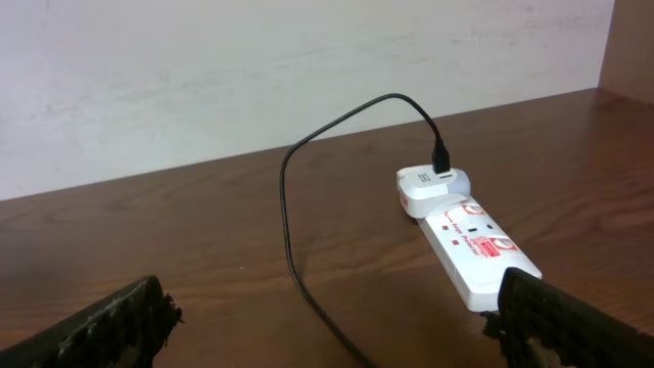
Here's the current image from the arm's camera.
Prompt: Work out how far the white adapter @ (430, 184) is from the camera's viewpoint.
Response: Measured from the camera, the white adapter @ (430, 184) is 341 millimeters away.

Prompt: What's the length of the vector from the spot at (430, 248) to the white adapter @ (430, 184)?
Response: Measured in 3D, the distance from the spot at (430, 248) to the white adapter @ (430, 184) is 66 millimeters.

Prompt: Of the two, the spot at (115, 271) and the spot at (363, 293), which is closest to the camera?
Response: Of the spot at (363, 293) and the spot at (115, 271), the one nearer the lens is the spot at (363, 293).

Prompt: Looking at this photo, what's the depth of the spot at (151, 300)?
Response: The spot at (151, 300) appears at a camera distance of 86 millimeters.

Prompt: When you look at this picture and think about how far things are from the camera, which would you say is nearer, the spot at (430, 248) or the spot at (152, 218)?
Response: Of the spot at (430, 248) and the spot at (152, 218), the shallower in depth is the spot at (430, 248).

Prompt: What's the range from the camera to the spot at (185, 290)?
Response: The camera sees the spot at (185, 290) at a depth of 347 millimeters.

Prompt: What's the distance from my viewpoint to the spot at (475, 86)?
Response: As far as I can tell, the spot at (475, 86) is 615 millimeters from the camera.

Prompt: distance the spot at (363, 293) and the spot at (152, 218)
Response: The 3D distance between the spot at (363, 293) and the spot at (152, 218) comes to 344 millimeters.

